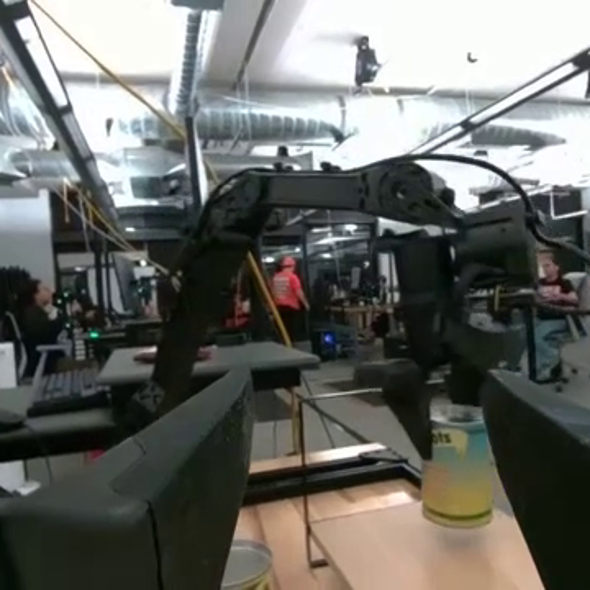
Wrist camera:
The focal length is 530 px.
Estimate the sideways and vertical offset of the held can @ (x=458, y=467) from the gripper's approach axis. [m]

The gripper should go 0.12 meters right and 0.28 meters down.

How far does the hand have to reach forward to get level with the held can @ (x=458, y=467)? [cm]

Roughly 33 centimeters.

